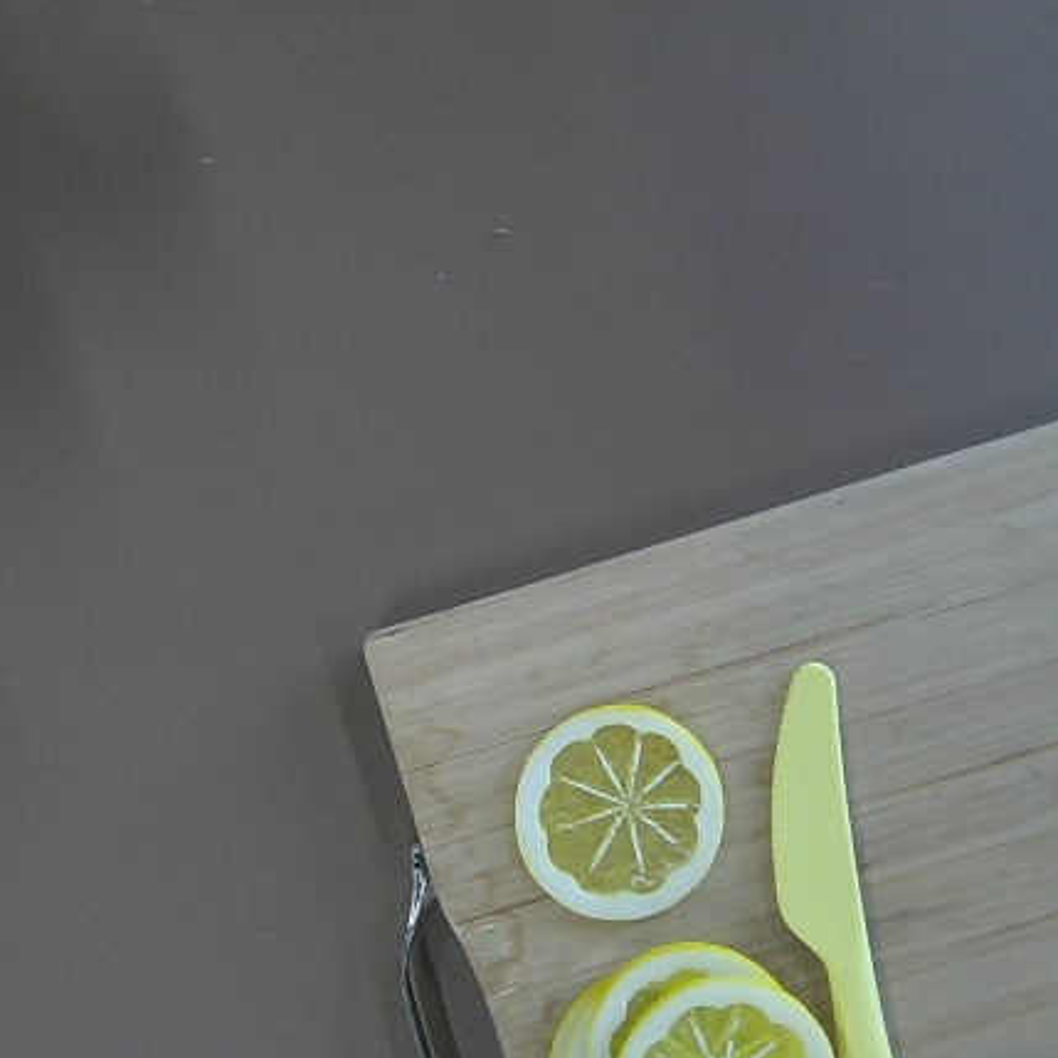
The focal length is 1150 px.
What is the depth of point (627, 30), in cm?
34.7
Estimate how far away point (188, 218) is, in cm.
34.6
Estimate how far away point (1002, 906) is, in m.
0.319
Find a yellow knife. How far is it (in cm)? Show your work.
Location: (815, 849)
Opposite edges: (787, 924), (862, 911)
Span in pixels = sqrt((862 - 787)**2 + (924 - 911)**2) = 76 px
Actual span ~ 2.1 cm
Distance = focal length * actual span / span in pixels = 1150 * 2.1 / 76 = 31.8 cm
